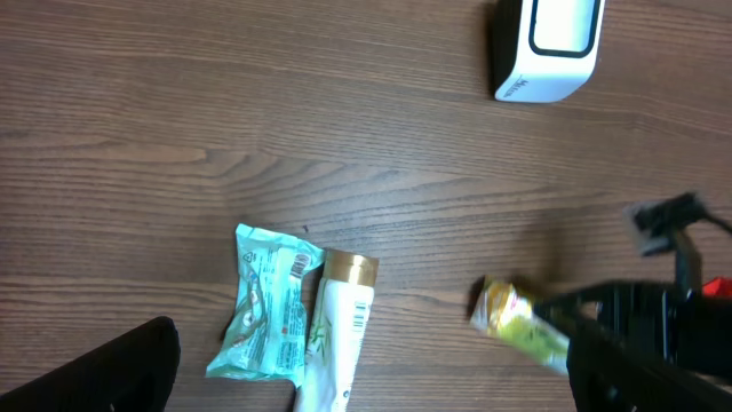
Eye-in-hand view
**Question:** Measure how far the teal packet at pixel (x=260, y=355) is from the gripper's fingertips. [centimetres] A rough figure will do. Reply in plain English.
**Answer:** Distance from the fingertips to the teal packet: 24 centimetres.

